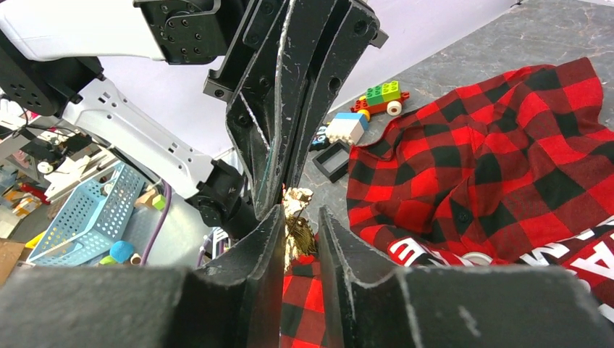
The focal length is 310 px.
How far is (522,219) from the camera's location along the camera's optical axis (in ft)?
1.16

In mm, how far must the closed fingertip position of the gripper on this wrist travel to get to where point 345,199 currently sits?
386

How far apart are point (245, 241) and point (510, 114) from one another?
1.615 feet

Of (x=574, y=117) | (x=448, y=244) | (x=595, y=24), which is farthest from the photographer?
(x=595, y=24)

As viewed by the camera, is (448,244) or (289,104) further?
(448,244)

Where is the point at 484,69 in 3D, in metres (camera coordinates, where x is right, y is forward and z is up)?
(0.337, 0.584, 0.199)

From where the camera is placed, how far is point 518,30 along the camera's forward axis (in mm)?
612

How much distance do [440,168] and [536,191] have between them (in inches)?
4.53

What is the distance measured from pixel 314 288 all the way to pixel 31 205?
15.844 ft

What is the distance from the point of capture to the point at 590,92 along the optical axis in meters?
0.40

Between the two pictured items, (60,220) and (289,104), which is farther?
(60,220)

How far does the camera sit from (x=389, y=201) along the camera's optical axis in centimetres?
42.2

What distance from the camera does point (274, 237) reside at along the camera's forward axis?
104 millimetres

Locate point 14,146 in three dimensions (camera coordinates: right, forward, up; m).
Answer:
(-0.651, 0.696, 0.063)

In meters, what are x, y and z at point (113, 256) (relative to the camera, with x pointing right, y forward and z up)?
(-0.425, 0.687, -0.179)

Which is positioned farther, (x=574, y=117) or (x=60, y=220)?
(x=60, y=220)

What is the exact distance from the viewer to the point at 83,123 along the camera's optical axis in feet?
1.29

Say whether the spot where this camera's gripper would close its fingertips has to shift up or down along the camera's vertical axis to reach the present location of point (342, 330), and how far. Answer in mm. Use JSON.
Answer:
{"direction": "down", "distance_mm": 22}

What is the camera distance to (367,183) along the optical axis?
0.52 meters

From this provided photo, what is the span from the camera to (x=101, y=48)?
305 mm

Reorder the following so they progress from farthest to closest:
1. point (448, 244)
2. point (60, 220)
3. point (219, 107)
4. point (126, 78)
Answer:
point (60, 220), point (219, 107), point (126, 78), point (448, 244)

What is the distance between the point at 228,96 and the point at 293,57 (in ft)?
0.20

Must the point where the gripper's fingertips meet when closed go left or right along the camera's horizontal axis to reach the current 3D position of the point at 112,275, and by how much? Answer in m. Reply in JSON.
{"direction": "left", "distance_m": 0.020}

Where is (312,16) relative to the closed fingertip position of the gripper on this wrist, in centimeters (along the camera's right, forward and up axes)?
(0.5, 0.6, 9.6)

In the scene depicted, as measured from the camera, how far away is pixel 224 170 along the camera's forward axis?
0.50 m

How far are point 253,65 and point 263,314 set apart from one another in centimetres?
14.2

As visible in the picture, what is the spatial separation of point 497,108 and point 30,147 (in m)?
1.49
